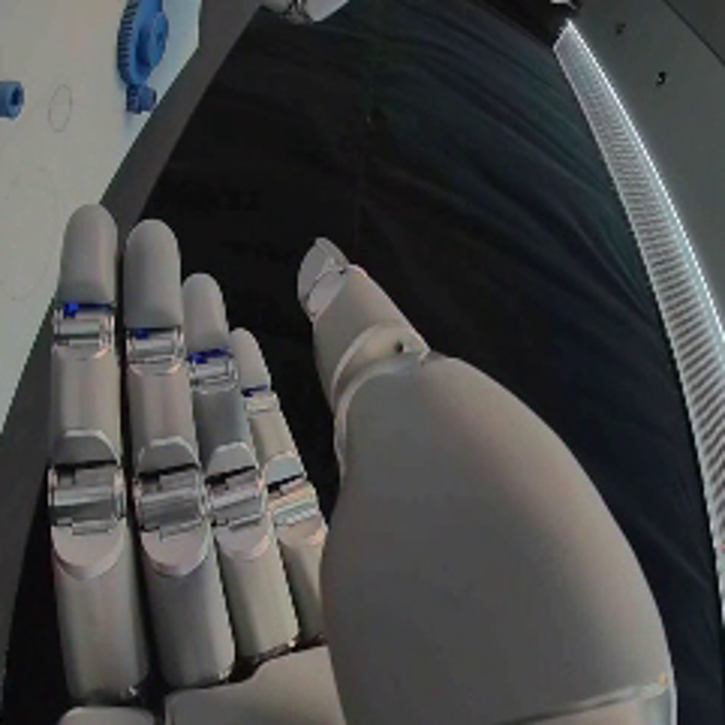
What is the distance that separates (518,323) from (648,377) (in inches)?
32.02

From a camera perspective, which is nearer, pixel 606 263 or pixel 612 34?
pixel 606 263

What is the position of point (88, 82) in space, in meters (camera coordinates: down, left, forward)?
(-0.148, 0.176, 0.205)

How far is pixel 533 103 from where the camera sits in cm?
189.8

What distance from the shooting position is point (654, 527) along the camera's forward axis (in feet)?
3.603

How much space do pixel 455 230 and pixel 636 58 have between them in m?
1.976

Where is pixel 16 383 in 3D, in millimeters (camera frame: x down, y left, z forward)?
(6, 220, 202)

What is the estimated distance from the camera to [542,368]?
1.092 meters

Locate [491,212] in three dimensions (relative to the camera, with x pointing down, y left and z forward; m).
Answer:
(-0.398, -0.419, 1.251)

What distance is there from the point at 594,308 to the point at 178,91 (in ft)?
4.799

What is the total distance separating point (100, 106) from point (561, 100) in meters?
2.702

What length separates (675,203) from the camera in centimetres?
164.2

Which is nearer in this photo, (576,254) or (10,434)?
(10,434)

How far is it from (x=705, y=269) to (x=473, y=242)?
1.315m

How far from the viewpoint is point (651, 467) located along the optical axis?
1205mm

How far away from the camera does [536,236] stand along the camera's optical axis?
134.7 cm

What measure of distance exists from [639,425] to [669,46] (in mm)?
1786

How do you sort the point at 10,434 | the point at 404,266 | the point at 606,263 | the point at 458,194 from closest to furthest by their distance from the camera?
1. the point at 10,434
2. the point at 404,266
3. the point at 458,194
4. the point at 606,263

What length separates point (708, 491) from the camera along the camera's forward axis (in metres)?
1.314

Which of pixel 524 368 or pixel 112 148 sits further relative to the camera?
pixel 524 368

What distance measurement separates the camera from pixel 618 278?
63.22 inches

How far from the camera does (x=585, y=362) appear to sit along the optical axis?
121.2 centimetres

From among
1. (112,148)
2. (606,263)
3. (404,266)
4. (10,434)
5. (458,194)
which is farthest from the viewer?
(606,263)
